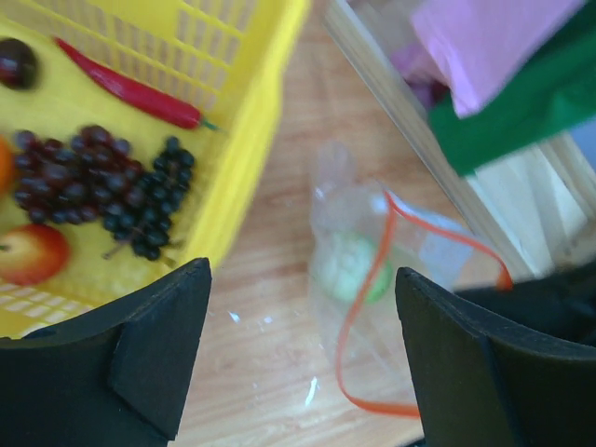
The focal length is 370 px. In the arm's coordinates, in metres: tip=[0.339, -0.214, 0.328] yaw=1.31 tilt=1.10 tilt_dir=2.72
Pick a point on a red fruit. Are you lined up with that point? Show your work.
Red fruit: pixel (33, 250)
Going straight down, the gripper lands at: (223, 289)
Gap right in the picture: about -0.179 m
Gap up in the picture: about 0.026 m
Picture right, in the arm's axes = (cos(yaw), sin(yaw)) = (cos(1.31), sin(1.31)) = (0.258, 0.966)
Picture up, in the arm's axes = (-sin(yaw), cos(yaw)) = (-0.966, 0.258)
Move = gap right * picture right + gap up * picture up = -0.179 * (0.258, 0.966) + 0.026 * (-0.966, 0.258) = (-0.071, -0.166) m
Target = tip + move = (0.339, -0.214) + (-0.071, -0.166) = (0.268, -0.380) m
Distance to move = sqrt((-0.071)^2 + (-0.166)^2) = 0.181 m
Lined up (within 0.02 m)? 0.181 >= 0.02, so no
